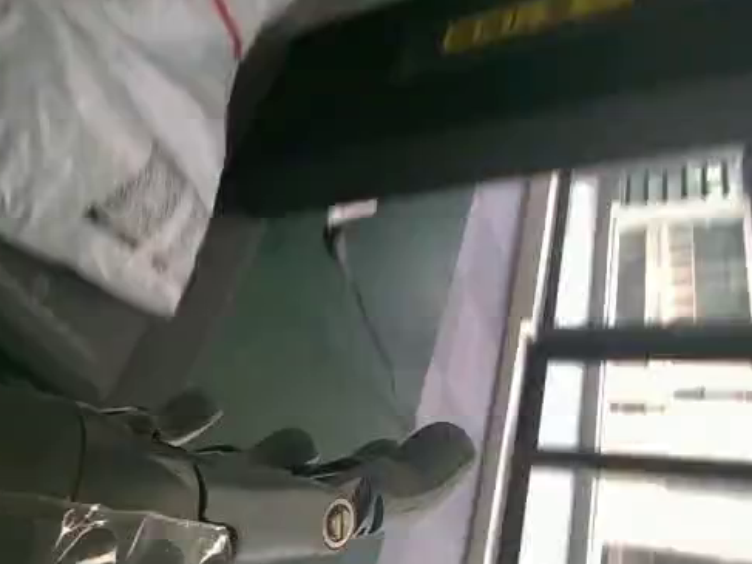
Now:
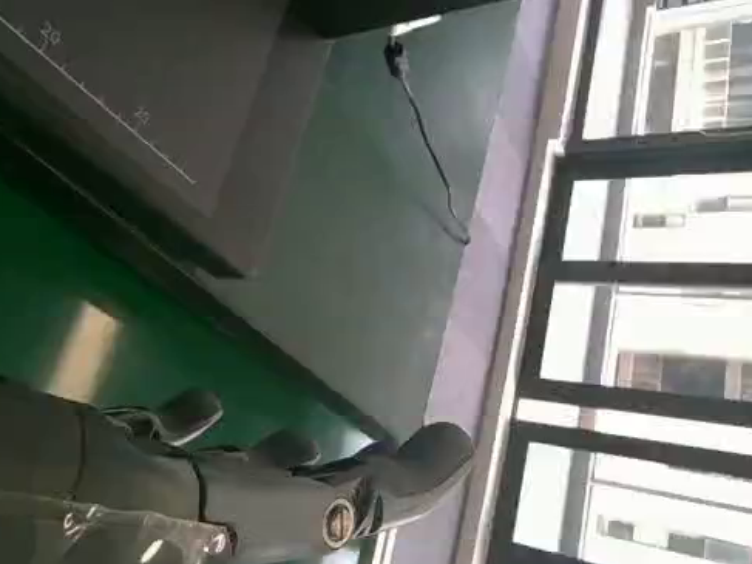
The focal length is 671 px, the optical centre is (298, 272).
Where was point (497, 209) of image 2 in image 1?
[472, 389]
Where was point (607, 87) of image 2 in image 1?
[577, 276]
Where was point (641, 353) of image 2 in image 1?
[630, 548]
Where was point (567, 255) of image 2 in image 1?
[543, 440]
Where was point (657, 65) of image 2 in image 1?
[625, 259]
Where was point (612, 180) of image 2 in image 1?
[587, 361]
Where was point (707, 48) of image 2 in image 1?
[672, 245]
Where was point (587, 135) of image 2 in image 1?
[559, 321]
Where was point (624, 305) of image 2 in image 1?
[606, 491]
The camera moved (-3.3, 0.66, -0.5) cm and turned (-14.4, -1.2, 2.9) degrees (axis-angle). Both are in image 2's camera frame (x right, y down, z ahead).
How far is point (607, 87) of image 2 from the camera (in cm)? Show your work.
Same point in image 1: (577, 276)
Lens distortion: small
Without the rotation = (577, 276) rotated by (14.4, 1.2, -2.9) degrees = (599, 88)
Parallax in x = 599 - 607 = -8 px, too small to triangulate
Depth ≈ 242.6 cm
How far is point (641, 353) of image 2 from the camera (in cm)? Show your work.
Same point in image 1: (630, 548)
Lens distortion: small
Without the rotation = (630, 548) rotated by (14.4, 1.2, -2.9) degrees = (635, 352)
Parallax in x = 635 - 641 = -6 px, too small to triangulate
Depth ≈ 211.2 cm
